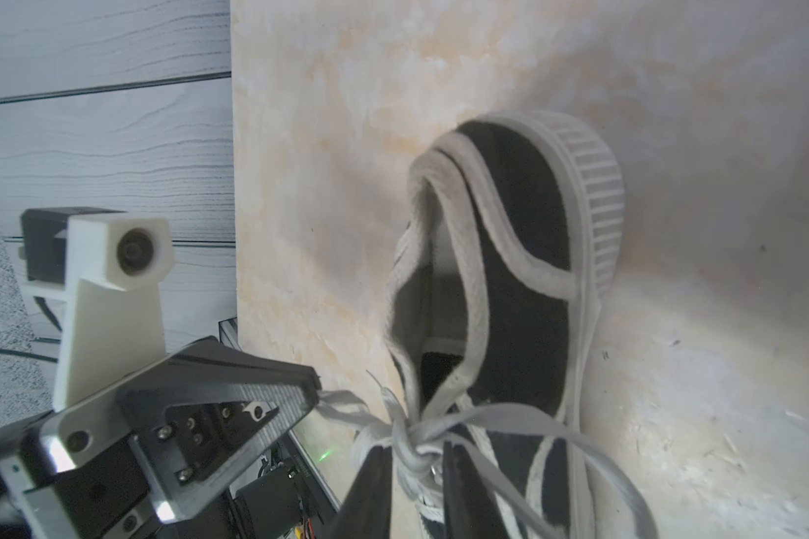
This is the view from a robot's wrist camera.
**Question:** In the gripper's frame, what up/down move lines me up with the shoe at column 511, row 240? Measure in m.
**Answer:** up 0.051 m

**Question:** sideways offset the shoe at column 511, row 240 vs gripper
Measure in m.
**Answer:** right 0.025 m

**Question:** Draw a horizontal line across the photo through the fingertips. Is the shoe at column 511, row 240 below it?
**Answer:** no

